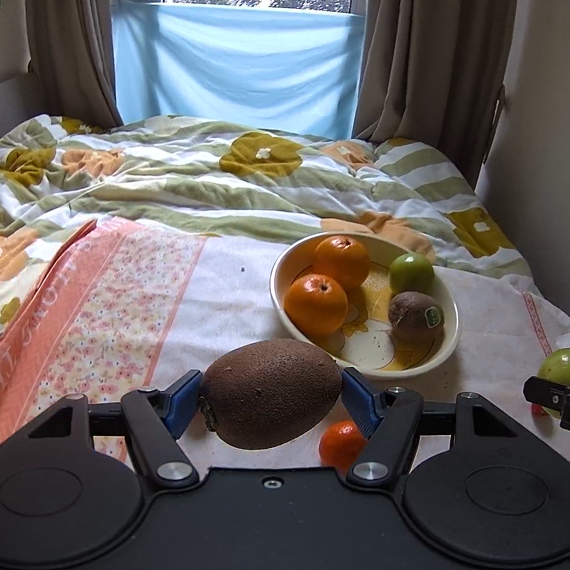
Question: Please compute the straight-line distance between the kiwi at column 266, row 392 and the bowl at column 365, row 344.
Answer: 0.206 m

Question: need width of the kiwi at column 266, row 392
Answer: 0.058 m

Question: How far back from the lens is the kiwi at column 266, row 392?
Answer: 0.121 m

